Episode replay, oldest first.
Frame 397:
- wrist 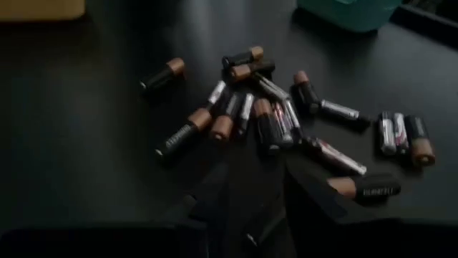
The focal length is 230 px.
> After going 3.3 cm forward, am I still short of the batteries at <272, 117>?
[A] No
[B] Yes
B
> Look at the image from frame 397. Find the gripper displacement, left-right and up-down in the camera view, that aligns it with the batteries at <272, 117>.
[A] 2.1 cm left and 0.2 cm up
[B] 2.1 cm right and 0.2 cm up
B
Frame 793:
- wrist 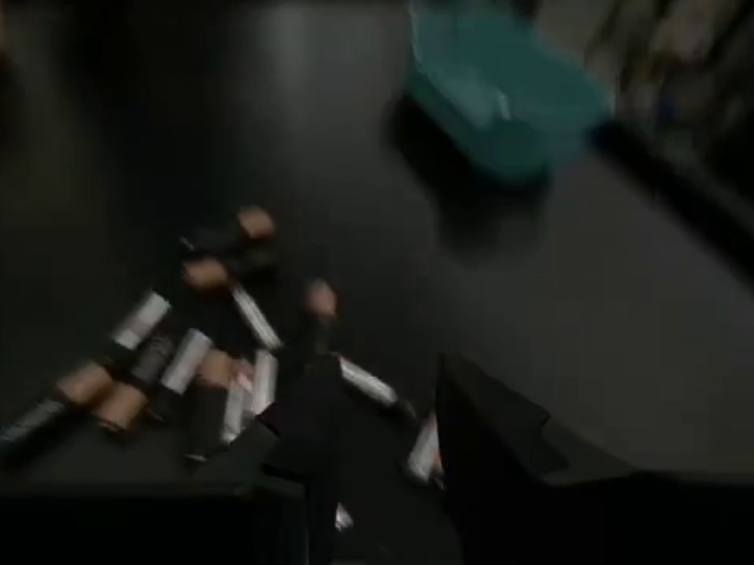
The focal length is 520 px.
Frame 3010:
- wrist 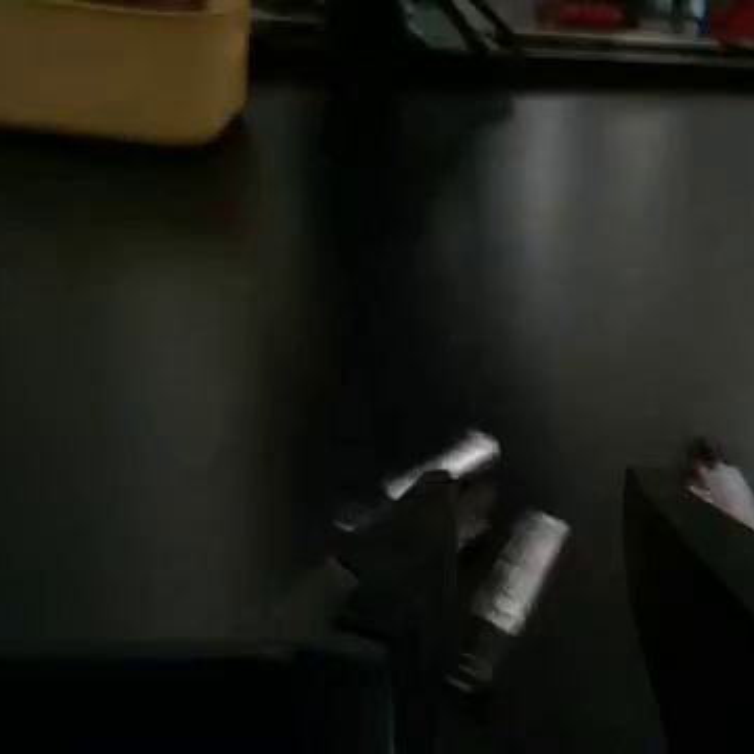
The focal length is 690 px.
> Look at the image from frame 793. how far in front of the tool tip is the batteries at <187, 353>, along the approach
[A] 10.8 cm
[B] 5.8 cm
A
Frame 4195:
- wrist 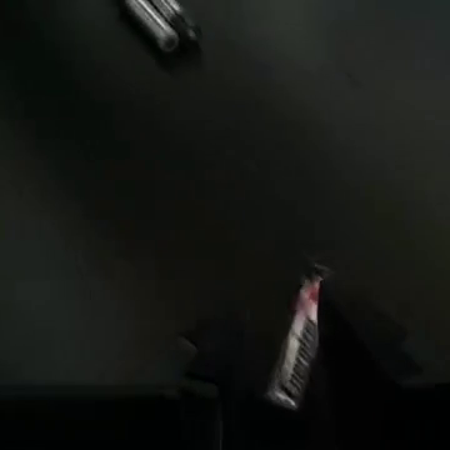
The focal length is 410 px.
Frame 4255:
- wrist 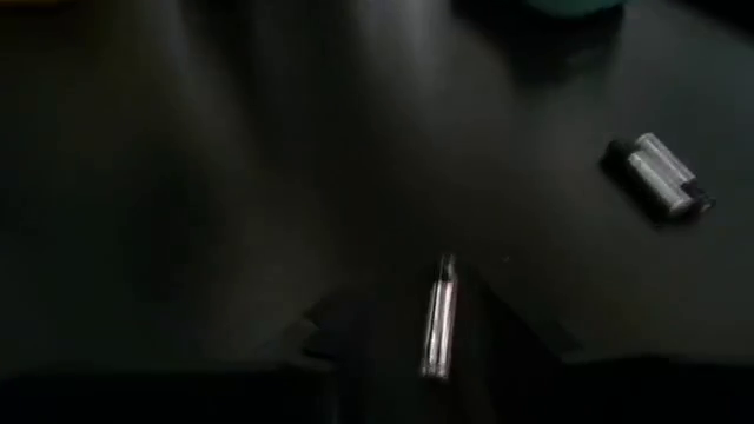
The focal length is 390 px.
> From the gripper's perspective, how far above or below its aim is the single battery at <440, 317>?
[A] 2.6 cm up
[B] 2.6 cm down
B
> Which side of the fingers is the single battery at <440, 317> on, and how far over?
1.0 cm right
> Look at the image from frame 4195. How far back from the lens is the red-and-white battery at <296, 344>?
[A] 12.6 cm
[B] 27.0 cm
A
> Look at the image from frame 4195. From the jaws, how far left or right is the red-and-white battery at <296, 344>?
0.7 cm right
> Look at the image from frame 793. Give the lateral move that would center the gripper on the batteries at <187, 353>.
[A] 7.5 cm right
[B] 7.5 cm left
B
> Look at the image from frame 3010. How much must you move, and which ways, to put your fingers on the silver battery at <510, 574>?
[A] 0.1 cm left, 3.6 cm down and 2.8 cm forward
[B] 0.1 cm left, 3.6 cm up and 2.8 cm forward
A
